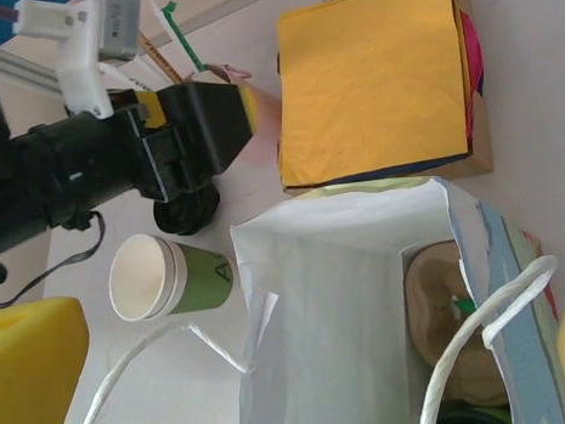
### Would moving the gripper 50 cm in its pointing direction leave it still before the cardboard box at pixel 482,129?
no

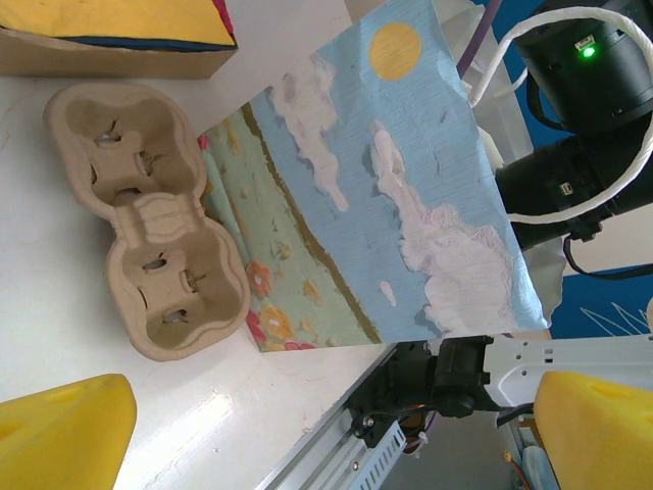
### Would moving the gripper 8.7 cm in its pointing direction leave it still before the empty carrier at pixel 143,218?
yes

